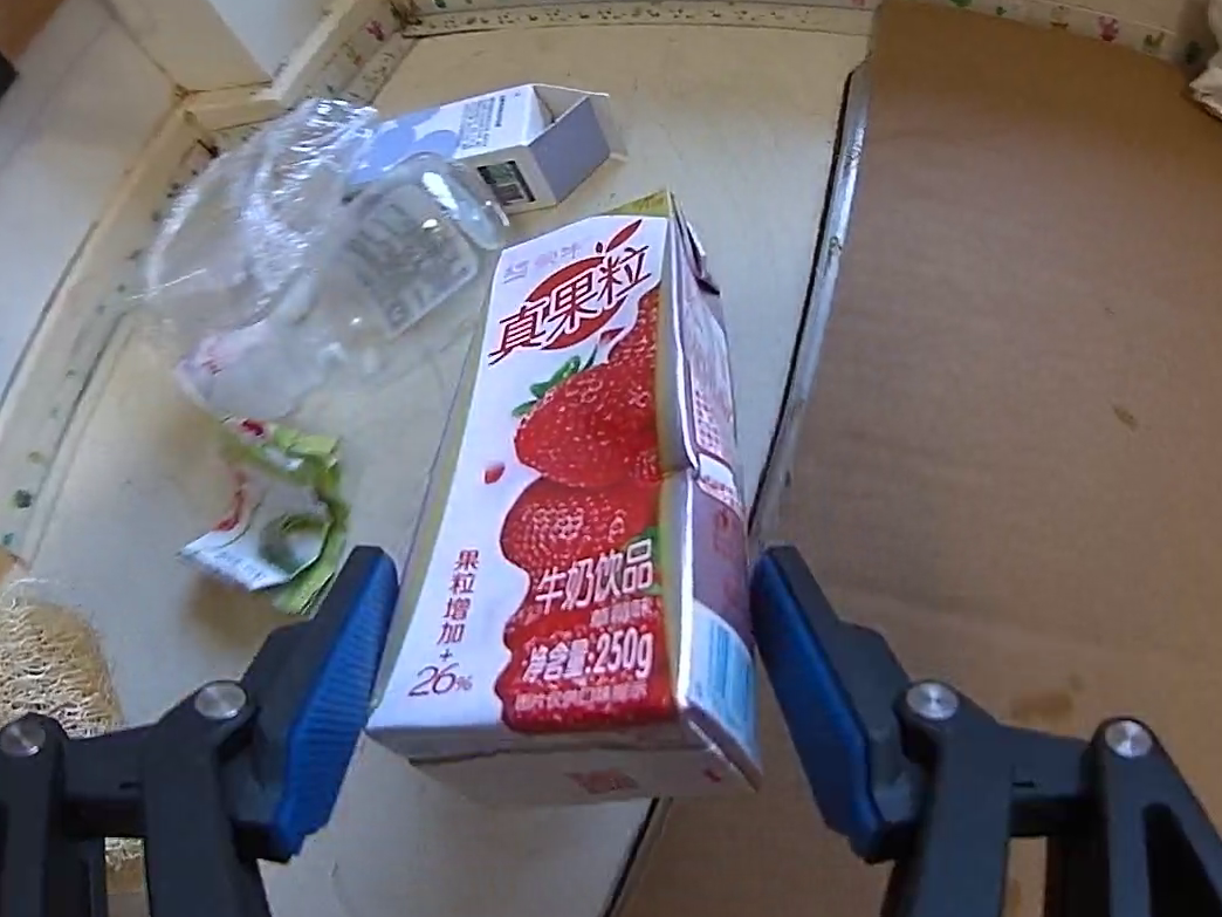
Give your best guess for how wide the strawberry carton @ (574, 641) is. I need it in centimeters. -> 5.4 cm or so.
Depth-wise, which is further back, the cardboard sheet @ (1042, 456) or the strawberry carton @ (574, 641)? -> The more distant is the cardboard sheet.
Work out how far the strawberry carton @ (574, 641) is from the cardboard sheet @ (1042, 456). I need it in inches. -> Around 5.9 in.
